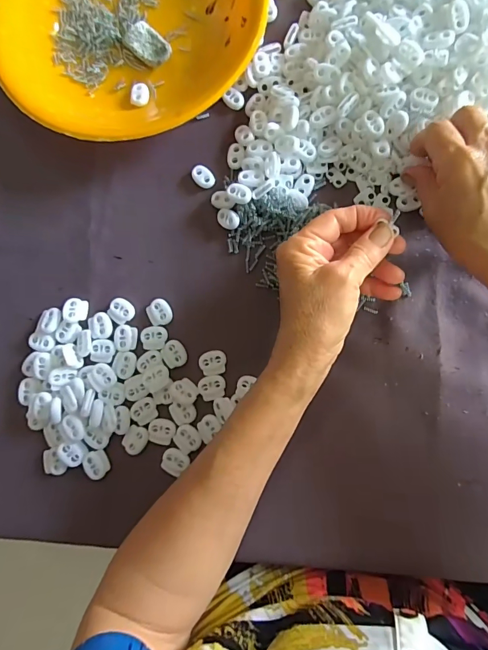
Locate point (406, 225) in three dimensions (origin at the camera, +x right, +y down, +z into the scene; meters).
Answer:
(0.136, -0.084, 0.305)

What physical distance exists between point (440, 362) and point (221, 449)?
0.18 metres

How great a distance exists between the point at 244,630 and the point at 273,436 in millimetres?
129

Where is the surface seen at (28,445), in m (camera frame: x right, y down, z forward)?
(-0.175, 0.096, 0.343)

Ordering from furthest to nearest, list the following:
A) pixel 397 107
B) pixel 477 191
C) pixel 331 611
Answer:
pixel 397 107
pixel 331 611
pixel 477 191

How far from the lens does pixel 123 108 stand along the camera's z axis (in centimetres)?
34.3

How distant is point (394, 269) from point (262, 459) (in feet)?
0.52

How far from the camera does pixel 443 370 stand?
29.3cm

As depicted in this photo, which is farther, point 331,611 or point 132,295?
point 132,295

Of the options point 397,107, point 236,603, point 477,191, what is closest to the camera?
point 477,191

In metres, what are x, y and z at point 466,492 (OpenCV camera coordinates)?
(0.170, 0.126, 0.291)

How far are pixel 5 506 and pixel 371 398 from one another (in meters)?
0.31

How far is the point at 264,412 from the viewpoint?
0.24m

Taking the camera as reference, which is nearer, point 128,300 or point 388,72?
point 388,72

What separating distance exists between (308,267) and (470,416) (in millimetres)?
180

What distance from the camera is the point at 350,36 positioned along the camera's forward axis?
29.0cm

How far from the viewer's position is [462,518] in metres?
0.29

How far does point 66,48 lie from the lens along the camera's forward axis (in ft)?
1.17

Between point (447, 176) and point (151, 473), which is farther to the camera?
point (151, 473)

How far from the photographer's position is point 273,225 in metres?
0.32

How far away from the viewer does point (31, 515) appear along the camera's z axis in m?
0.34

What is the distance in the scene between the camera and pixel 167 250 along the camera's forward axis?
13.22 inches

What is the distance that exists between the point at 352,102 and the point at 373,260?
0.14m
